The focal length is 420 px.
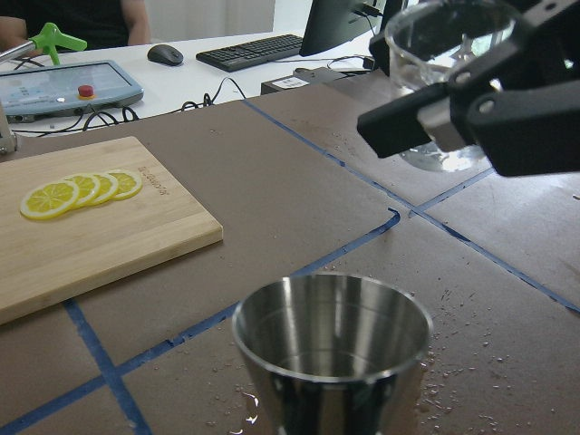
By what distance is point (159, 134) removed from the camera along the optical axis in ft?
2.069

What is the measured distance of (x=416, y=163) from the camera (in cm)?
18.5

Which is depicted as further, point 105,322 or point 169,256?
point 169,256

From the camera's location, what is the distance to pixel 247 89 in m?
1.091

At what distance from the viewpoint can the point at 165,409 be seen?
0.992 feet

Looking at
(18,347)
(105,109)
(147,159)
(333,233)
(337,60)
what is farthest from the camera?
(337,60)

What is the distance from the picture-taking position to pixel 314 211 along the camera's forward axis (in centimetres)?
51.6

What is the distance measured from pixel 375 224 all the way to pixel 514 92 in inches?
15.24

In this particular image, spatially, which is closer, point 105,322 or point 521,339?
point 105,322

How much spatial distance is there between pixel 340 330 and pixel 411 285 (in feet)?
0.981

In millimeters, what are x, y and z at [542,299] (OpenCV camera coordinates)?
(261, 83, 435)

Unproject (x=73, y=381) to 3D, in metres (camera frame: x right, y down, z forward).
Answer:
(-0.160, 0.120, 0.311)

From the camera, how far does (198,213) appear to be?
1.513 feet

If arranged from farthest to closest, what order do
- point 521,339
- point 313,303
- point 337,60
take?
point 337,60 > point 521,339 > point 313,303

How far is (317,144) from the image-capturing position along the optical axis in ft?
2.166

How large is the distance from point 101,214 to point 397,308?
382 mm

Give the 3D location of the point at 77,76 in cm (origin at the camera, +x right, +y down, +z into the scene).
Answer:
(-48.9, -32.9, 96.5)

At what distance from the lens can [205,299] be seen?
1.271 feet

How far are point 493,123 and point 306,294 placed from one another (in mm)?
82

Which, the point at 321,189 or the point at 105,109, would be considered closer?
the point at 321,189

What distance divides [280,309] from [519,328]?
343 mm

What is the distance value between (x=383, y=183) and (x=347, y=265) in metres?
0.189

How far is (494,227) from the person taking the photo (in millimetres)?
532
